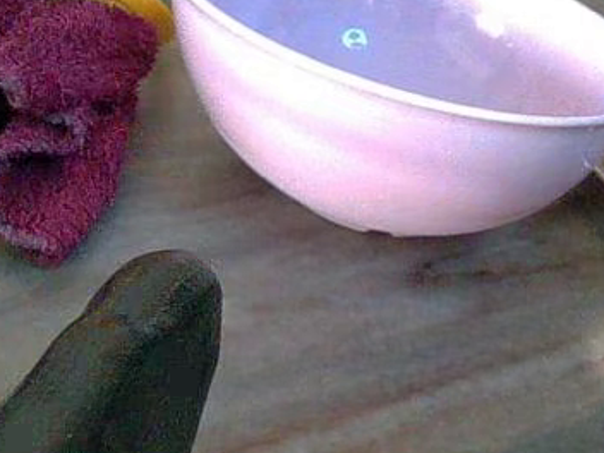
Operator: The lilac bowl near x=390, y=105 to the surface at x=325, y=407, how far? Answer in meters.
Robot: 0.067 m
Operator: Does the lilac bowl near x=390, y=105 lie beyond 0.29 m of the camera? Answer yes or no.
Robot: no
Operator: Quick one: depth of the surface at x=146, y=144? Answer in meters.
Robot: 0.222 m
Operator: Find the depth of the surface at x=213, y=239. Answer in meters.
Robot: 0.193 m
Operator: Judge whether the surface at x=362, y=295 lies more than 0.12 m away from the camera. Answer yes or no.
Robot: yes
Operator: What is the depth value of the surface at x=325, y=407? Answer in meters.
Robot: 0.154 m
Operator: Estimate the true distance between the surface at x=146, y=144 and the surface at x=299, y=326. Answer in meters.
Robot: 0.084 m
